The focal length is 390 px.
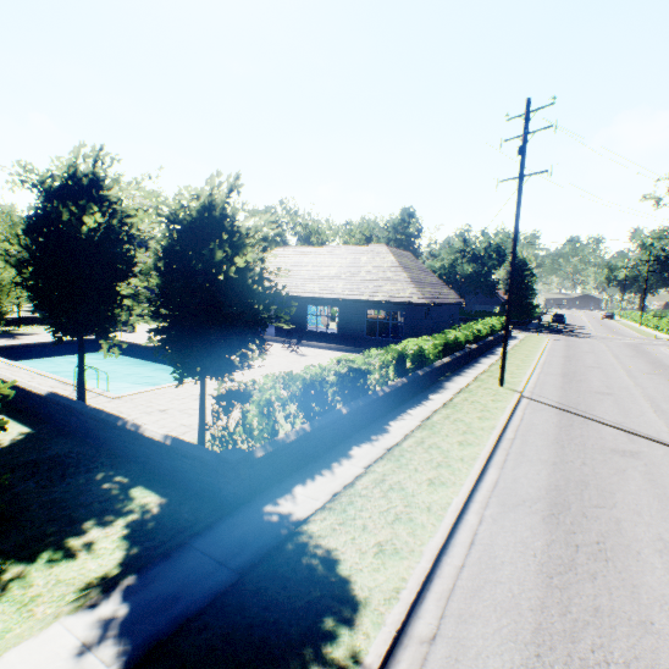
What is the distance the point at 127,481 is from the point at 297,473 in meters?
3.48

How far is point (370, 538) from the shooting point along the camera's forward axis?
6.36 meters

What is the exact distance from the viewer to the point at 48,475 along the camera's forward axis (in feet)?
25.2

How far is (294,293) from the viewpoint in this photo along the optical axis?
3041cm

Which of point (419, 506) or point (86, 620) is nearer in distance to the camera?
point (86, 620)

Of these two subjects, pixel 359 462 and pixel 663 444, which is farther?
pixel 663 444

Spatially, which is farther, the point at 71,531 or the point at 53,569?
the point at 71,531

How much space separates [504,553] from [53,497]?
7998 millimetres

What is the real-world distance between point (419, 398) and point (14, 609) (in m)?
12.7

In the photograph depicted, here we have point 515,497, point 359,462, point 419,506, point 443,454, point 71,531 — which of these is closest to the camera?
point 71,531

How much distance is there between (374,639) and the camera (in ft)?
14.9

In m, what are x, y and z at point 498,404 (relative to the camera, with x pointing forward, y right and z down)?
(14.80, 6.00, 2.58)

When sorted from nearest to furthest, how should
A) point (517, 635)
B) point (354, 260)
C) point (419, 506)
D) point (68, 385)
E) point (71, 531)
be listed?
point (517, 635), point (71, 531), point (419, 506), point (68, 385), point (354, 260)

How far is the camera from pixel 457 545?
657cm

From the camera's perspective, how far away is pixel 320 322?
41314 millimetres

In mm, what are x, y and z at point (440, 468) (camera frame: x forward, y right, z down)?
(9123, 2386, 3058)

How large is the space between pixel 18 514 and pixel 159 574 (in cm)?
326

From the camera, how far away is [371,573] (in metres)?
5.59

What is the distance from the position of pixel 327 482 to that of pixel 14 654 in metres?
5.26

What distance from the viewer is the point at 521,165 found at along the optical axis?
16676 millimetres

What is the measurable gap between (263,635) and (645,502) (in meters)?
8.17

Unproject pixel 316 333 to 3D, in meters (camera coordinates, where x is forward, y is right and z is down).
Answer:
(29.76, -1.44, -0.06)

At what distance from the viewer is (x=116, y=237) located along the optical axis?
1113 centimetres
